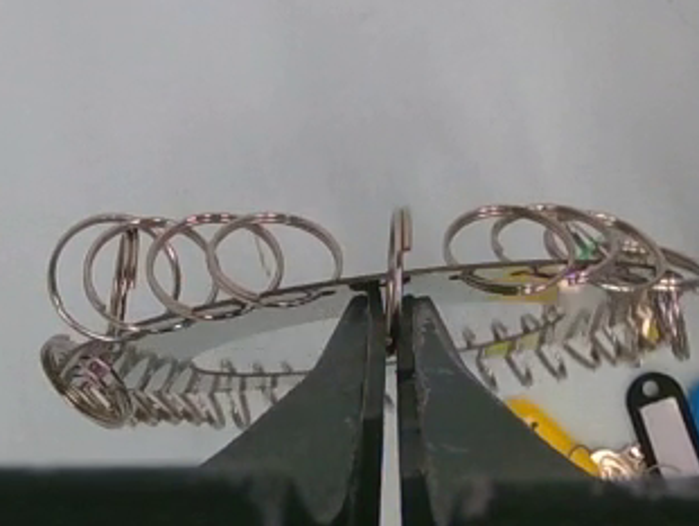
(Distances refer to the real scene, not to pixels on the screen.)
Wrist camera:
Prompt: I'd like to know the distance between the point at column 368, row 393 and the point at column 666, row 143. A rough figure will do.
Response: 29 cm

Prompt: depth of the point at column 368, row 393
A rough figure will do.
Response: 10 cm

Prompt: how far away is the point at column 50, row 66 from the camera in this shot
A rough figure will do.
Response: 42 cm

